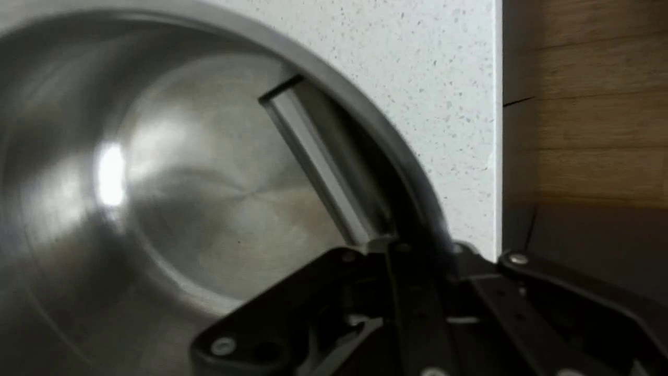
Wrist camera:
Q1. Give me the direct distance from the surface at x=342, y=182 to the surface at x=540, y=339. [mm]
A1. 85

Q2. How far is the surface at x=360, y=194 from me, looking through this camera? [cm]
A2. 14.7

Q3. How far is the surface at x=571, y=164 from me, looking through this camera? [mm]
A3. 1043

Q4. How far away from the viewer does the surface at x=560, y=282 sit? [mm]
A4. 108

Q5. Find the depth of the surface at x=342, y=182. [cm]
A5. 14.6

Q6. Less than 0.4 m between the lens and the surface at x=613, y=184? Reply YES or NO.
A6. NO.

